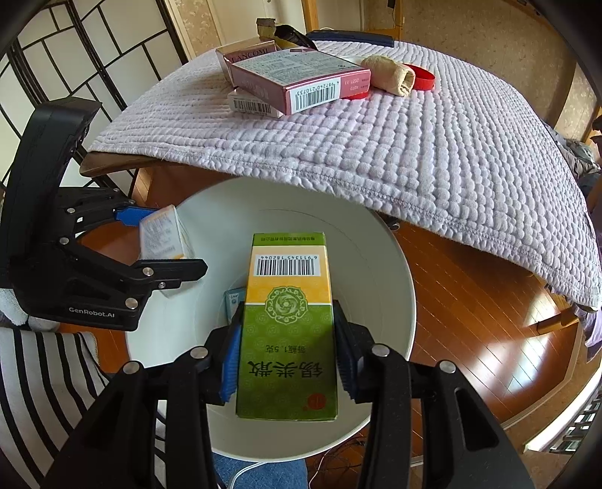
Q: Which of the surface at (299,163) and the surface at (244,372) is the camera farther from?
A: I think the surface at (299,163).
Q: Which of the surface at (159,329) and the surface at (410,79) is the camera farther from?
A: I think the surface at (159,329).
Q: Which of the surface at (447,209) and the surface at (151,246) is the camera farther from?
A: I think the surface at (151,246).
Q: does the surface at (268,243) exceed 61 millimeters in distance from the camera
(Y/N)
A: Y
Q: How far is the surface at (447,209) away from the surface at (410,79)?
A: They're about 141 millimeters apart.
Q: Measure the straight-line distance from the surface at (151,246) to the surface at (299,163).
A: The distance is about 120 millimeters.
